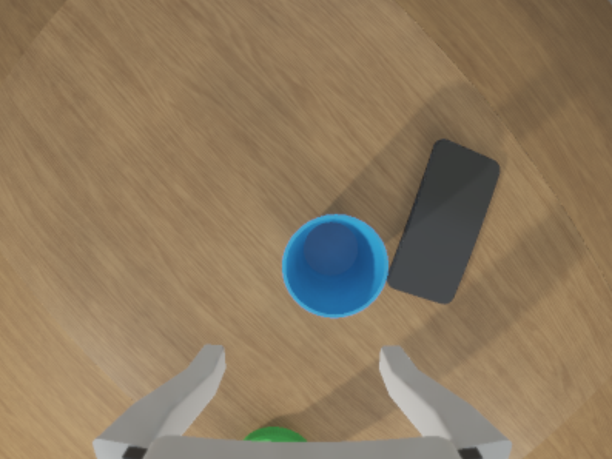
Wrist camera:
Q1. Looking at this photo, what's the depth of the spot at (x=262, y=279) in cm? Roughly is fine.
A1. Around 40 cm.

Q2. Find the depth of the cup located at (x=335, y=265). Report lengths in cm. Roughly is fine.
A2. Around 39 cm.

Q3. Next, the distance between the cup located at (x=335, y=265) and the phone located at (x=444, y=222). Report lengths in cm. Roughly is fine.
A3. Around 12 cm.

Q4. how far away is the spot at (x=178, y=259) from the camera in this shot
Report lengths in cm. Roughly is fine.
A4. Around 40 cm.

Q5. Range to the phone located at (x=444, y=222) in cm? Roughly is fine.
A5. Around 38 cm.

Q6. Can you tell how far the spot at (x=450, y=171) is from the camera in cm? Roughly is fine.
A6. Around 37 cm.

